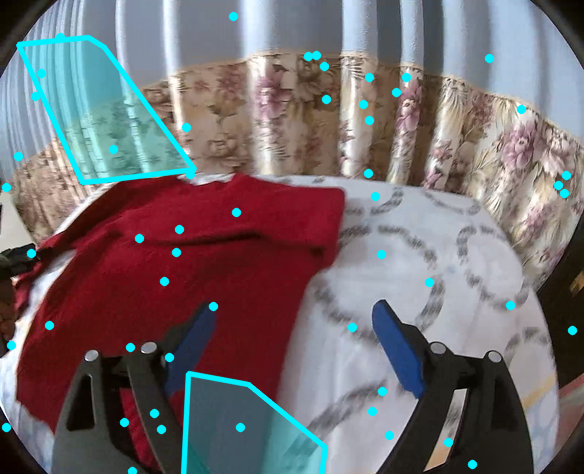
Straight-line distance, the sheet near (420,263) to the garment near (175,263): 11.5 inches.
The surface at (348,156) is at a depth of 18.3 inches.
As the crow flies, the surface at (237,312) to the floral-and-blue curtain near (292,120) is 16.3 inches.
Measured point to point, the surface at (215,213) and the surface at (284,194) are 4.3 inches apart.
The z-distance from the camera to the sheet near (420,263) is 9.7 inches.
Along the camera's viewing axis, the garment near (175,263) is 9.1 inches out.
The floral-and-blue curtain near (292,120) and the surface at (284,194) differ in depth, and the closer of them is the surface at (284,194).
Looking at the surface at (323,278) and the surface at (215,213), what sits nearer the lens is the surface at (323,278).
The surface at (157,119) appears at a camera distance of 20.9 inches.
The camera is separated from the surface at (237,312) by 7.6 inches.
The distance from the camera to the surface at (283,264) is 9.1 inches.
